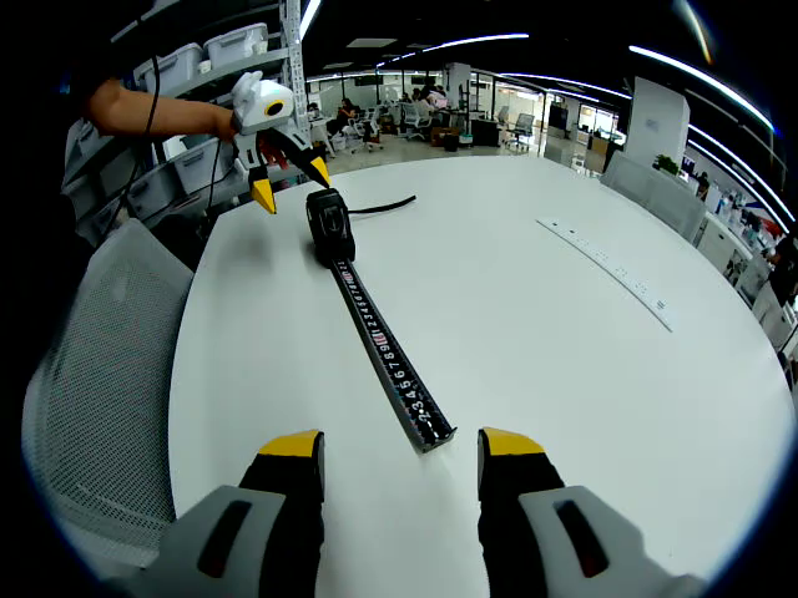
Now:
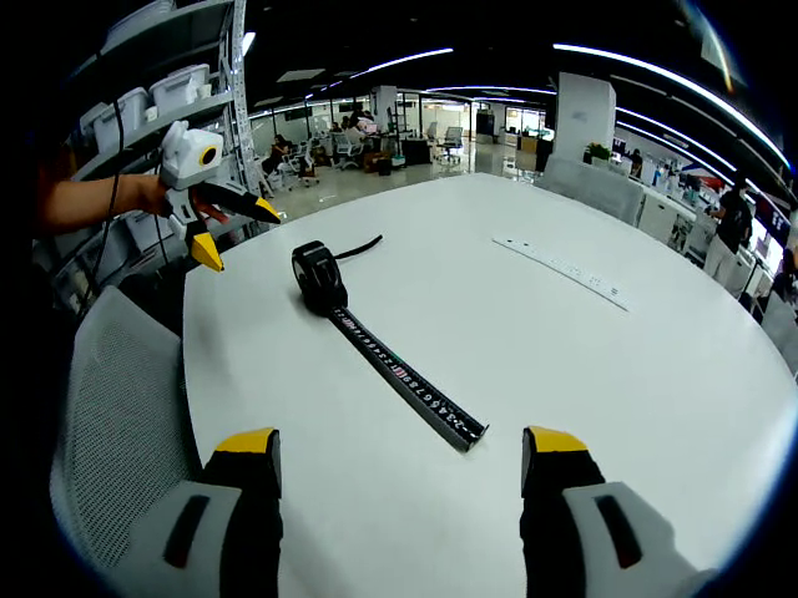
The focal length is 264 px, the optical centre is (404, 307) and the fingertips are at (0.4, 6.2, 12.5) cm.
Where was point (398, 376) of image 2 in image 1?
[375, 343]
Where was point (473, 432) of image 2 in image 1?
[437, 431]
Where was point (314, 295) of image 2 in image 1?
[321, 244]
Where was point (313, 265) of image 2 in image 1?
[321, 212]
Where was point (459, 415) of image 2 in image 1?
[428, 405]
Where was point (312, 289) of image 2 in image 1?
[319, 237]
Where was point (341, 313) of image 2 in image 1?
[343, 265]
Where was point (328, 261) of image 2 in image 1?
[338, 208]
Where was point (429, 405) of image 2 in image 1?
[397, 384]
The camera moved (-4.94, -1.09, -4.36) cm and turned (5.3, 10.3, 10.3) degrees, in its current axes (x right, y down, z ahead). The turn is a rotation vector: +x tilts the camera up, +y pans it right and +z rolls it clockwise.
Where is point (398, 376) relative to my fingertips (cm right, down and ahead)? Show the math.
Match in image 1: (375, 343)
Lens distortion: small
Corrected for the turn = (375, 343) rotated by (-5.3, -10.3, -10.3) degrees = (334, 379)
Disparity in x = 334 − 398 = -64 px
Pixels from centre = 334 − 404 = -70 px
Depth = (focal length × move right − pixels from centre × move ahead) / disparity = (264 × (-4.94) − (-70) × (-4.36)) / (-64) = (-1304.16 − 305.2) / (-64) = -1609.36 / (-64) = 25.1 cm
Right of the camera ≈ -0.6 cm
Down from the camera ≈ 6.7 cm
Offset = (right, down, depth) − fingertips = (-0.6, 6.7, 25.1) − (0.4, 6.2, 12.5) = (-1.0, 0.5, 12.6) cm
Is that point where the fingertips would close? no
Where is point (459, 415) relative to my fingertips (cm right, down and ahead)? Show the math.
Match in image 1: (428, 405)
Lens distortion: small
Corrected for the turn = (428, 405) rotated by (-5.3, -10.3, -10.3) degrees = (401, 431)
Disparity in x = 401 − 459 = -58 px
Pixels from centre = 401 − 404 = -3 px
Depth = (focal length × move right − pixels from centre × move ahead) / disparity = (264 × (-4.94) − (-3) × (-4.36)) / (-58) = (-1304.16 − 13.08) / (-58) = -1317.24 / (-58) = 22.7 cm
Right of the camera ≈ 5.1 cm
Down from the camera ≈ 10.0 cm
Offset = (right, down, depth) − fingertips = (5.1, 10.0, 22.7) − (0.4, 6.2, 12.5) = (4.7, 3.8, 10.2) cm
Is that point where the fingertips would close? no
